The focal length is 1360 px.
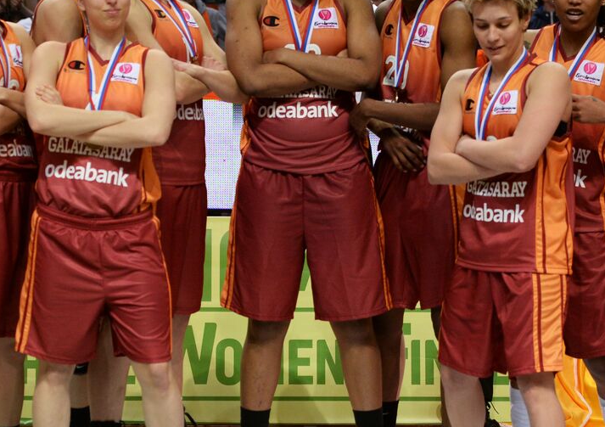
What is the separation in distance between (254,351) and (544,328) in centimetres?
126

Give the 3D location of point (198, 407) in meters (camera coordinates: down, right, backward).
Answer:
(1.01, -0.54, -7.05)

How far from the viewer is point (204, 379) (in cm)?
705

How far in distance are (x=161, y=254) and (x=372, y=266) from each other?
0.91 meters

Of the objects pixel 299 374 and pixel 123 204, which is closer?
pixel 123 204

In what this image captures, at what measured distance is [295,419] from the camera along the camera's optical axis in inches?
280

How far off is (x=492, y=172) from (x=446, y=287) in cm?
59

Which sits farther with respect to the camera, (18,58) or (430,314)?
(430,314)

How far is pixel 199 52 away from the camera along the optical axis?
542 cm

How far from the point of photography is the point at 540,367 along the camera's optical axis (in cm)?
473

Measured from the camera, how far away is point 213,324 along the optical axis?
7.05 m

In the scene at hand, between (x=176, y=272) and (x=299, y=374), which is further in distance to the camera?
(x=299, y=374)

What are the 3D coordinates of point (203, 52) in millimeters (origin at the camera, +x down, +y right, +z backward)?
(-640, -395, -5444)

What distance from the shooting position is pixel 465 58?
5.44 m

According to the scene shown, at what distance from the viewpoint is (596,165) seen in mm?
5160

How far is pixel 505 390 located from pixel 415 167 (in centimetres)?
217

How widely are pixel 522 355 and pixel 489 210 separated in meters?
0.52

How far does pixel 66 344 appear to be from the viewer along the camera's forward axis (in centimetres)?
473

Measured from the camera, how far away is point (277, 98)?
5.33 metres

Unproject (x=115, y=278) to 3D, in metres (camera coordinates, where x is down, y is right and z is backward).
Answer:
(0.22, -0.65, -4.73)

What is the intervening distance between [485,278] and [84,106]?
60.4 inches
